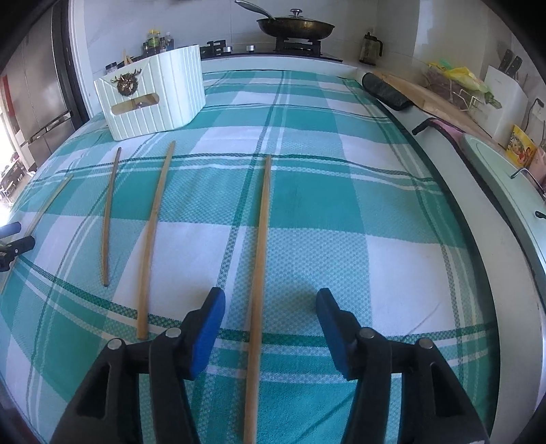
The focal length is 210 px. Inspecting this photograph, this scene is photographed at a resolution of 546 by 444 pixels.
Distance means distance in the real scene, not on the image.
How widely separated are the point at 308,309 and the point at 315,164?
0.14 meters

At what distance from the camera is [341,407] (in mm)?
82

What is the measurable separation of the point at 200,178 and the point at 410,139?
0.30 meters

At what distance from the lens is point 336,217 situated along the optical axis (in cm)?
16.1

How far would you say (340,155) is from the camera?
215 mm

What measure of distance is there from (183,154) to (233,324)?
19.6 cm

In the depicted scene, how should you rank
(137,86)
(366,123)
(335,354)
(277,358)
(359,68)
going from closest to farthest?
(335,354) < (277,358) < (137,86) < (366,123) < (359,68)

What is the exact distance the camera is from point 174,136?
0.813ft

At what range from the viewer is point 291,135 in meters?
0.24

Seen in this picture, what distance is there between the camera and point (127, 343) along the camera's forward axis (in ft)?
0.33

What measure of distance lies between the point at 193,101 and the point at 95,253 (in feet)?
0.87

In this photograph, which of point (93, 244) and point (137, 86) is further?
point (137, 86)

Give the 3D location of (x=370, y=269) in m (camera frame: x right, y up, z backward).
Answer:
(0.070, -0.023, -0.133)

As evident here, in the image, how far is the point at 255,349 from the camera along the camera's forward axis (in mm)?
104

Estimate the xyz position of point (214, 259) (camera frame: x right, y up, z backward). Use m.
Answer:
(-0.037, -0.016, -0.139)

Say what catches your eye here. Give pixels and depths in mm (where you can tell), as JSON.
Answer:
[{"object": "knife block", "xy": [504, 99]}, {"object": "pan", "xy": [295, 27]}, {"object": "dark mat", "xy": [385, 91], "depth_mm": 292}]

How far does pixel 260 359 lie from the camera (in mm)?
102

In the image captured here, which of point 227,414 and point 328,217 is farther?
point 328,217
